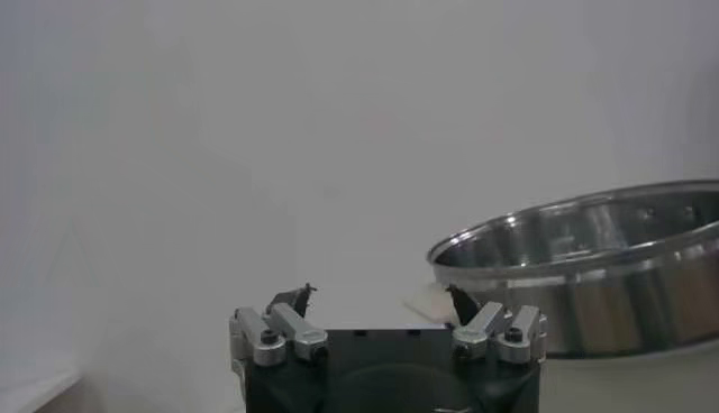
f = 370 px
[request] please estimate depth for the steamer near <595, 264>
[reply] ~0.244 m
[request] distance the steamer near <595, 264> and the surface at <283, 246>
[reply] ~0.510 m
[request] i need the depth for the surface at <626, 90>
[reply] ~0.731 m
